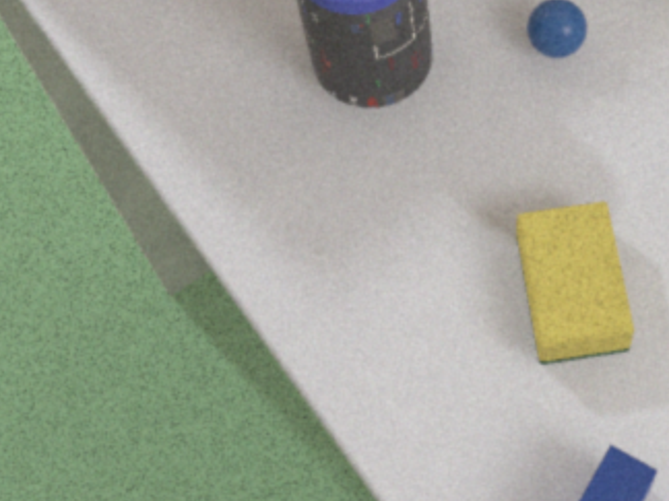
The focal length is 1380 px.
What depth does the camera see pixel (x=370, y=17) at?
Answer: 79.8 centimetres
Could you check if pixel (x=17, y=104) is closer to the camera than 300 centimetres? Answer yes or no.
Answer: yes
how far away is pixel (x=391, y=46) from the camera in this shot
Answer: 82.8 centimetres
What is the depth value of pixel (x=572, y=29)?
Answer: 86.5 centimetres
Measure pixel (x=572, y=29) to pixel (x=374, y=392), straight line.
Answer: 26.3 centimetres
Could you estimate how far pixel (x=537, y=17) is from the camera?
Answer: 87.0 centimetres
